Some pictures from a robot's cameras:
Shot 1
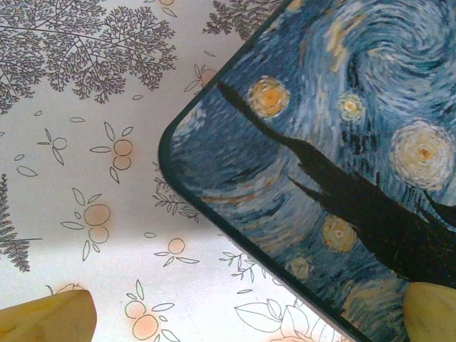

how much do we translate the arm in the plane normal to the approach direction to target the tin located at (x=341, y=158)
The move is 3.0 cm to the right and 3.9 cm up.
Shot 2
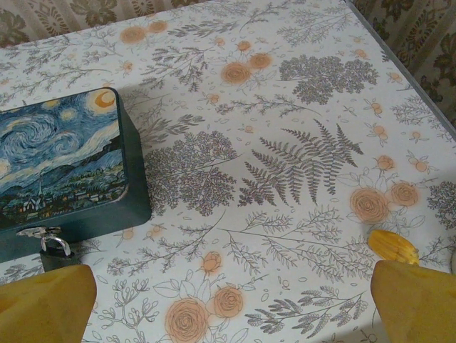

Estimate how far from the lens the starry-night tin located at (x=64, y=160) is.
Depth: 24.5 cm.
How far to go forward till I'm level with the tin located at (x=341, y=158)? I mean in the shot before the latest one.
Close to 2.2 cm.
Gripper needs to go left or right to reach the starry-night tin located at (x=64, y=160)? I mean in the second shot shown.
The starry-night tin located at (x=64, y=160)? left.
